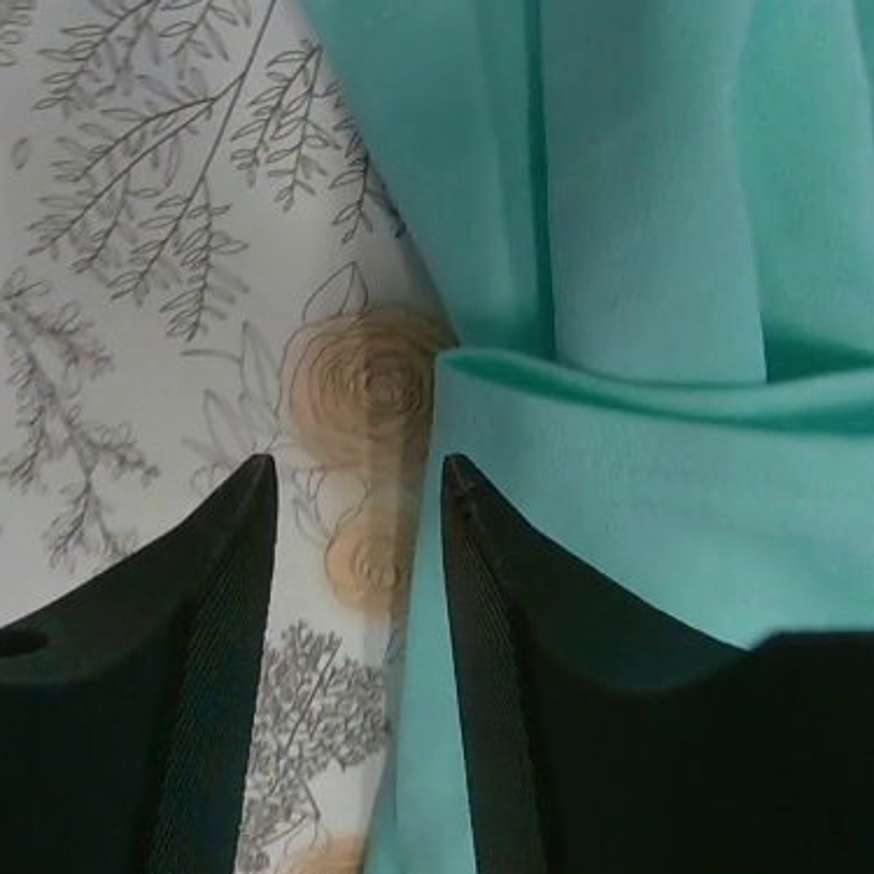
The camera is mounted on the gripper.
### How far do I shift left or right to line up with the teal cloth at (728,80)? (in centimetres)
5.7 cm to the right

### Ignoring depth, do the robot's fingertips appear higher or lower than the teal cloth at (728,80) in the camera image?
lower

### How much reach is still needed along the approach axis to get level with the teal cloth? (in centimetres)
about 4.2 cm

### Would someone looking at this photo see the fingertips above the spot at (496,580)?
yes

